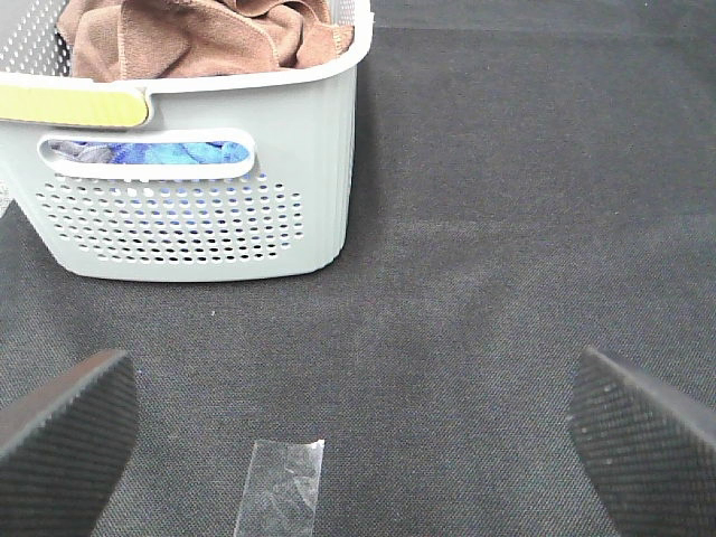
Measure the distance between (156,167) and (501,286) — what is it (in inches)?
10.84

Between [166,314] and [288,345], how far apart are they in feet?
0.320

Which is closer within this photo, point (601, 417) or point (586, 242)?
point (601, 417)

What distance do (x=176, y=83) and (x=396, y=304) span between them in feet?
0.763

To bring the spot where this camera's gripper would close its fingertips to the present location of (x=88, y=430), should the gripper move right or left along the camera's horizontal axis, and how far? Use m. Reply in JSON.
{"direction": "left", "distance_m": 0.048}

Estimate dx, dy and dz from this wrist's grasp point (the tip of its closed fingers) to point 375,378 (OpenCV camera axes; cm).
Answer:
(1.4, 6.4, 27.1)

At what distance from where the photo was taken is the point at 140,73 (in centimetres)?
44.6

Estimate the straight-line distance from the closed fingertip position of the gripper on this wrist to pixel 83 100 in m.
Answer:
0.239

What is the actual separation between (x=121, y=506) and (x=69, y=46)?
370 millimetres

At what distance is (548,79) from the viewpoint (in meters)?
0.636

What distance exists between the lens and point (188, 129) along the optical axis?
309mm

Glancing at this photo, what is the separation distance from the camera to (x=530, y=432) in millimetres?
370

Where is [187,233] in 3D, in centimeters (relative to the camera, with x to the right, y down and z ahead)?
(-11.7, -0.8, 38.4)

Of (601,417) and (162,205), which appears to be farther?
(162,205)

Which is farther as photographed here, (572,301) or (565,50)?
(565,50)

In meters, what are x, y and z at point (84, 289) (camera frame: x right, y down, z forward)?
(-0.211, 0.035, 0.434)

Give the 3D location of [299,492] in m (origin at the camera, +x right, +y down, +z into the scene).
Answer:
(-0.035, 0.153, 0.342)

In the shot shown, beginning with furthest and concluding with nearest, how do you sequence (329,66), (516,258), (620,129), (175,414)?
(620,129), (516,258), (175,414), (329,66)

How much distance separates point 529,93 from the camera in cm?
61.8

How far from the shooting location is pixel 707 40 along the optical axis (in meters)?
0.698

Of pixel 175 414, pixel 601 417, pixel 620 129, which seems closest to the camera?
pixel 601 417

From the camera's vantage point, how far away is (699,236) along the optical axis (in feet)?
1.593

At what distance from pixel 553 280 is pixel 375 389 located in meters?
0.176

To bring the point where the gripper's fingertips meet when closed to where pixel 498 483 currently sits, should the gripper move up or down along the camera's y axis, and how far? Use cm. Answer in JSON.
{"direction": "down", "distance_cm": 11.8}

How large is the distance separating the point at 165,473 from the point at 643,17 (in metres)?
0.768

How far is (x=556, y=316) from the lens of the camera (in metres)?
0.429

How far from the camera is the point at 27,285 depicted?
1.423ft
